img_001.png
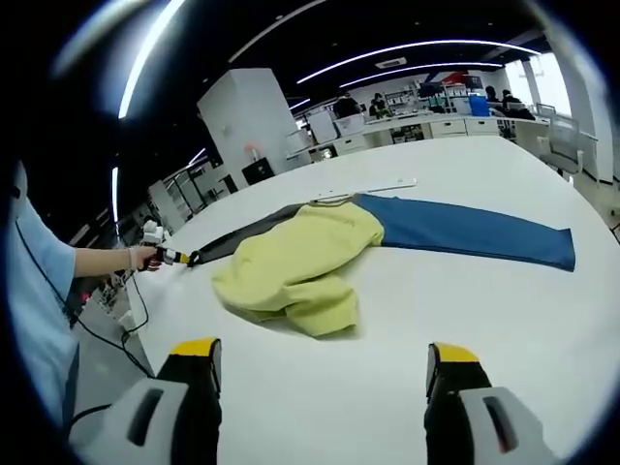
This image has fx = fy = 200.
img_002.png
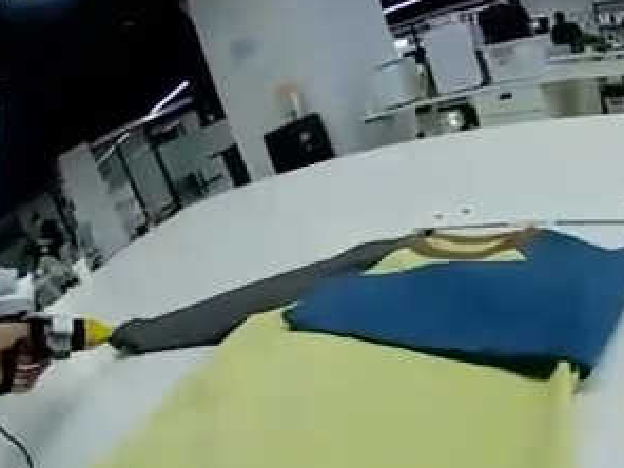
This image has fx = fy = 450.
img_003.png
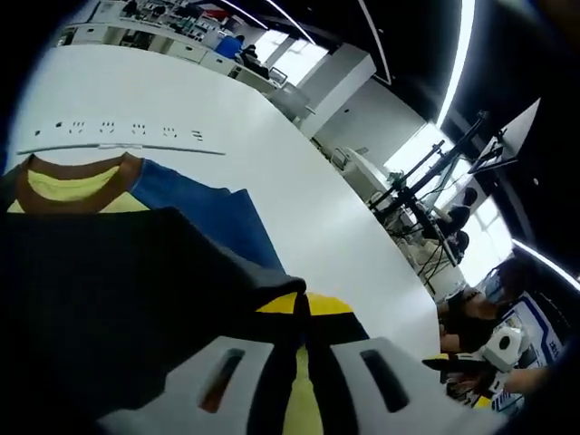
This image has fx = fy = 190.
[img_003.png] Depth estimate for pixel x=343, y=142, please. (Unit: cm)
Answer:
453.4
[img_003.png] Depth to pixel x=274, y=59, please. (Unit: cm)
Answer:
435.6
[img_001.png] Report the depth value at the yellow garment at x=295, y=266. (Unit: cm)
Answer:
31.6
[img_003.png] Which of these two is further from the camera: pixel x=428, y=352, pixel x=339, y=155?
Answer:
pixel x=339, y=155
